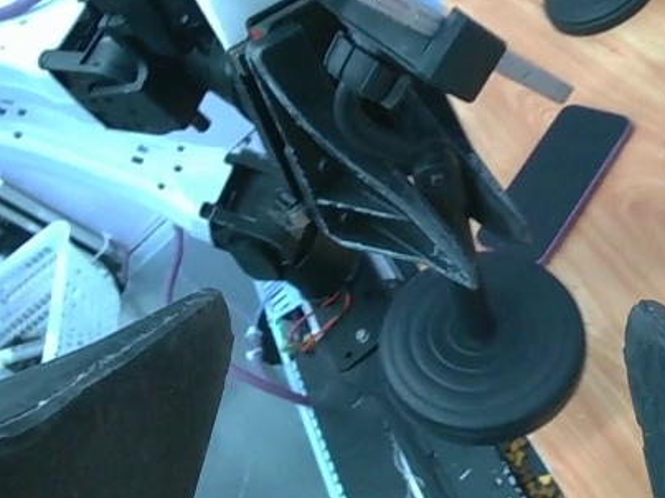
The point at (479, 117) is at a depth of 26 in.
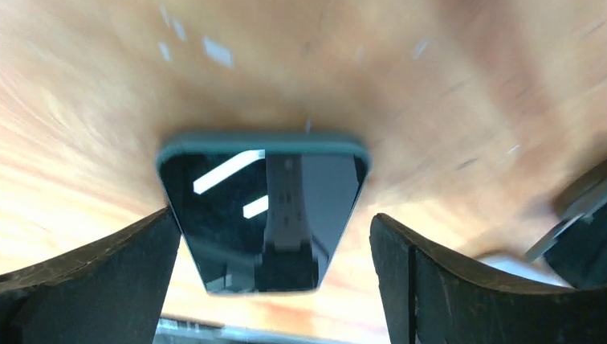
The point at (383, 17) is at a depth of 3 in.
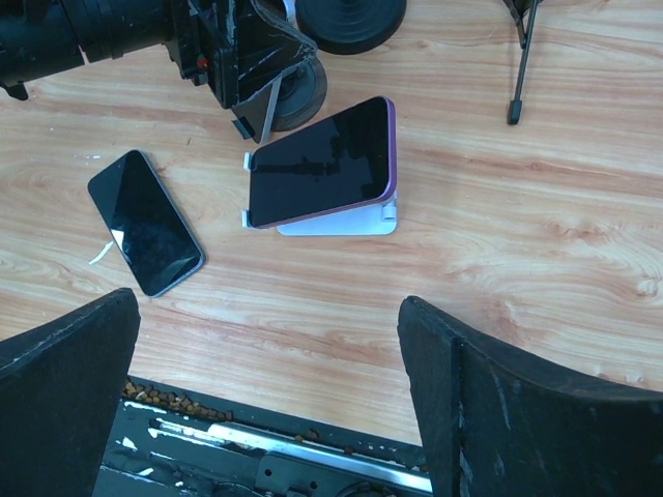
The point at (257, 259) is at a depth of 16 in.
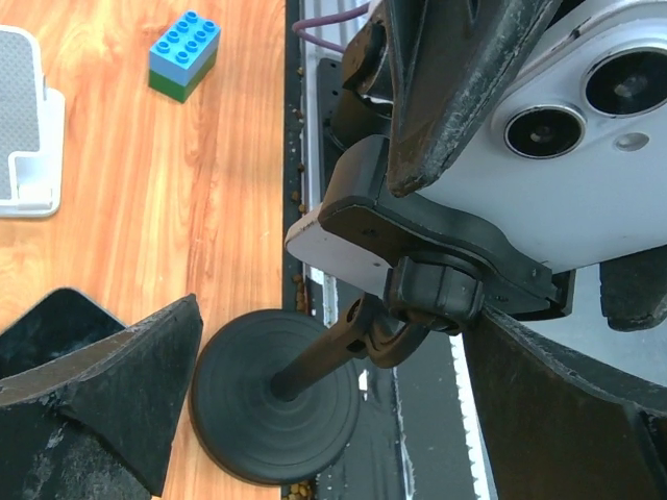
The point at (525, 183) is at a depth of 4 in.
